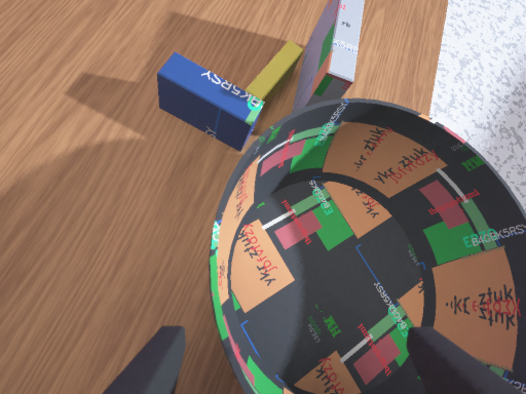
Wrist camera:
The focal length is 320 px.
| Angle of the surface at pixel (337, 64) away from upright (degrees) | 90 |
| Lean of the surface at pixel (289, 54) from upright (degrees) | 89 |
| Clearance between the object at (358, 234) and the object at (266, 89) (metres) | 0.037 |
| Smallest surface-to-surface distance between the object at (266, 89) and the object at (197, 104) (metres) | 0.006 |
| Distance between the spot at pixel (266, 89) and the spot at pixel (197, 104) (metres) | 0.043 |
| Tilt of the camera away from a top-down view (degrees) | 24 |
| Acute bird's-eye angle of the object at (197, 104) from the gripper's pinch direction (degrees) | 25 |
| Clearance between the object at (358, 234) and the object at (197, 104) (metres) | 0.020 |
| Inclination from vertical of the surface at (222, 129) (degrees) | 0 |
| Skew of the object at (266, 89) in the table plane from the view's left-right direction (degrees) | 58 |
